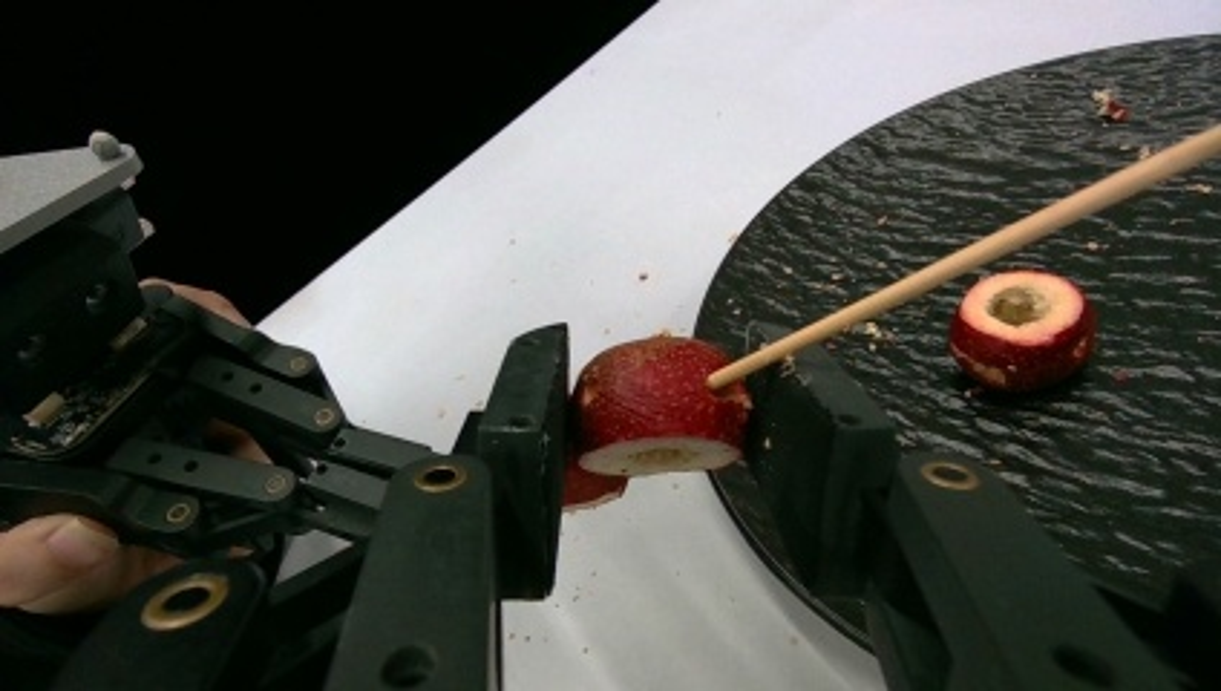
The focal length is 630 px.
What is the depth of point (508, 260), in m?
0.353
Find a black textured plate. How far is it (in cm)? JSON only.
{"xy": [1101, 447], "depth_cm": 14.2}
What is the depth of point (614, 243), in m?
0.311
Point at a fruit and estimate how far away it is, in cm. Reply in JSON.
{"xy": [1023, 326], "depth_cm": 14.9}
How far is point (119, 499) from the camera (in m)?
0.149
